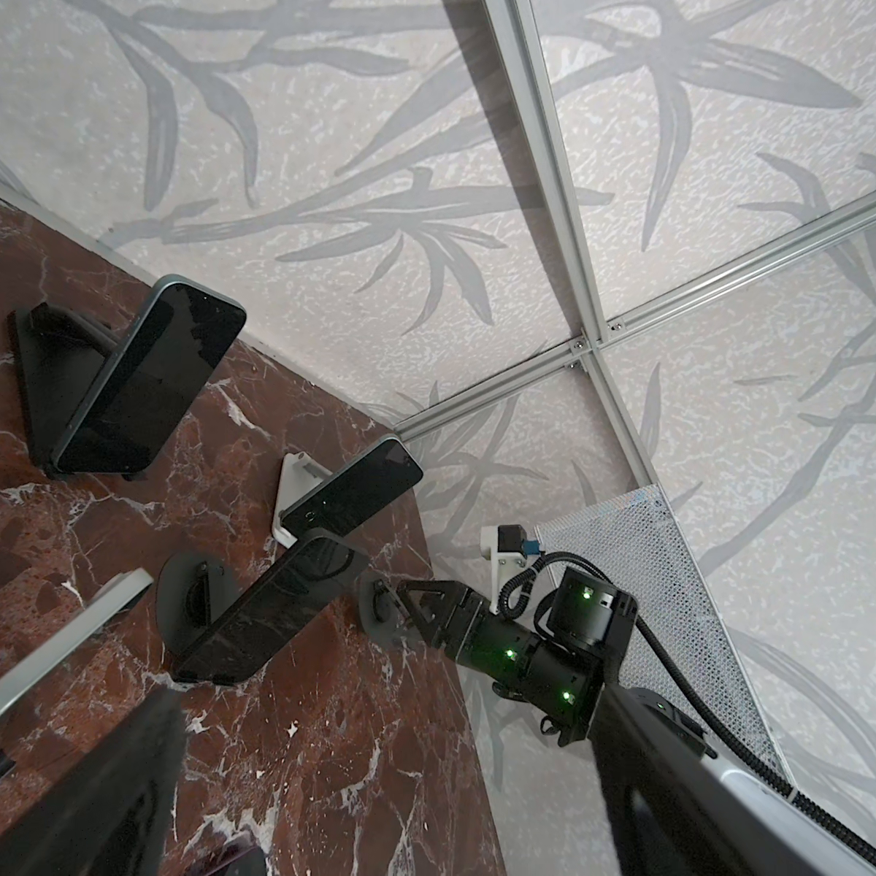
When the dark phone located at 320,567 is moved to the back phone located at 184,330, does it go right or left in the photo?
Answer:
left
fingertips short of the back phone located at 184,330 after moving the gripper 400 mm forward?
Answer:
no
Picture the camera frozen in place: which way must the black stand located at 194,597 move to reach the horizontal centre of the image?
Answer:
right
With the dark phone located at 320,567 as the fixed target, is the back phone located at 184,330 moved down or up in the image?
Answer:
down
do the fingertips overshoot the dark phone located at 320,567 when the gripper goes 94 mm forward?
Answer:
no
